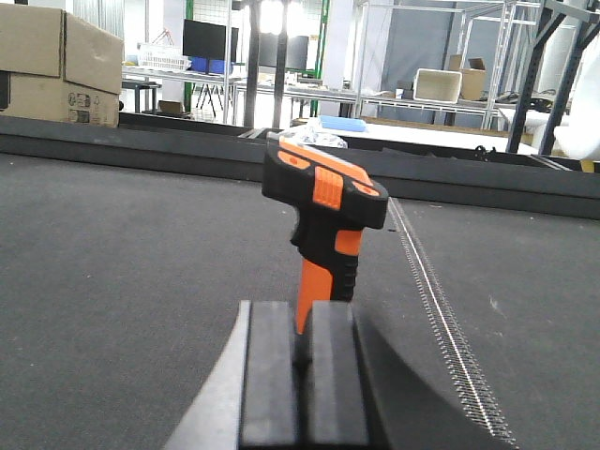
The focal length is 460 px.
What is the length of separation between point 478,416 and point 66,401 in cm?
29.9

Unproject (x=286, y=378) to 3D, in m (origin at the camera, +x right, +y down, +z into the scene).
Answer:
(-0.003, 0.031, 0.089)

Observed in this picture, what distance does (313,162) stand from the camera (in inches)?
13.02

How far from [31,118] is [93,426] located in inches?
32.22

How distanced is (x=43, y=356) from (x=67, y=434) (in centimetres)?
9.5

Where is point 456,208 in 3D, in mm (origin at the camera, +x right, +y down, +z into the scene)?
(301, -9, 899)

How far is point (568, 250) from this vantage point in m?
0.729

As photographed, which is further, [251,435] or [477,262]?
[477,262]

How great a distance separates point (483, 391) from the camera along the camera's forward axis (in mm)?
382

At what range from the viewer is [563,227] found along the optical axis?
0.848 metres

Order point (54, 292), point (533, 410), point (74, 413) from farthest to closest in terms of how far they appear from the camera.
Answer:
point (54, 292)
point (533, 410)
point (74, 413)

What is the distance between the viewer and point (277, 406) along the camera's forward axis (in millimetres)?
82

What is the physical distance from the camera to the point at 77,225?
2.108ft

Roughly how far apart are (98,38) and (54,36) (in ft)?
0.501

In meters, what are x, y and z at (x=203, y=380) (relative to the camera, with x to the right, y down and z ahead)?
(-0.075, 0.130, 0.365)

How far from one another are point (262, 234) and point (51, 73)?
24.15 inches

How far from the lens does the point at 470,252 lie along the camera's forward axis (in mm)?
682

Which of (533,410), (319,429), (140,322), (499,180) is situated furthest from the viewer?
(499,180)

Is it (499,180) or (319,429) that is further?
(499,180)

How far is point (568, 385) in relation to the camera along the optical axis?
0.401 meters

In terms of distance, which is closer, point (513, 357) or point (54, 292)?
point (513, 357)

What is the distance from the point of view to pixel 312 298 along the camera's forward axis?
37.5cm

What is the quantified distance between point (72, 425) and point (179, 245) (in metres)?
0.317
